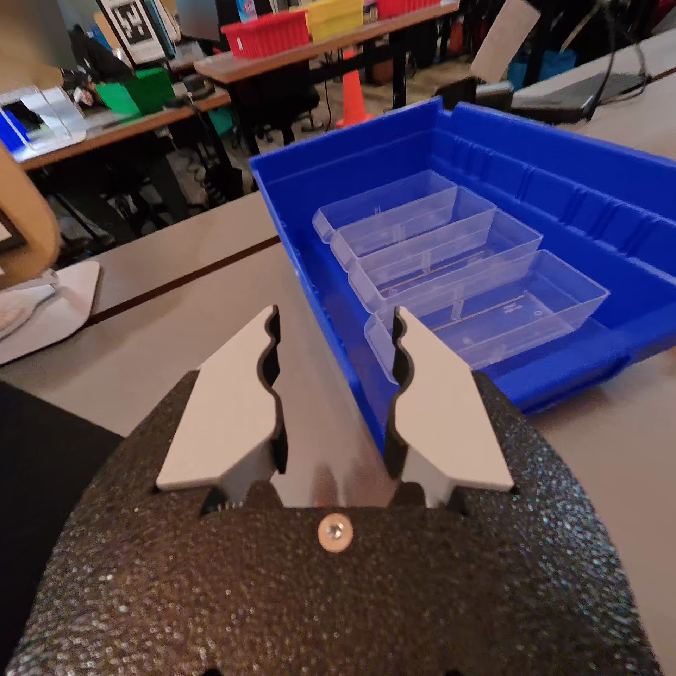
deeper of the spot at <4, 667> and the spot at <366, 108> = The spot at <366, 108>.
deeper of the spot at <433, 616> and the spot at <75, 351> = The spot at <75, 351>.
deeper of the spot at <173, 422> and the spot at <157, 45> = The spot at <157, 45>.
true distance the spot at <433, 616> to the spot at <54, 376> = 38cm.
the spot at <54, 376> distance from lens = 28cm.
